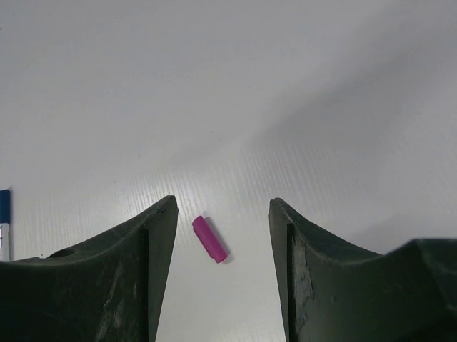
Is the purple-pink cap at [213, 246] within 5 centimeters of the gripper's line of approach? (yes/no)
No
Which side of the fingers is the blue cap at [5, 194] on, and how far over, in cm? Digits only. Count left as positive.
27.4
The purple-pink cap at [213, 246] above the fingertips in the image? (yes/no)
No
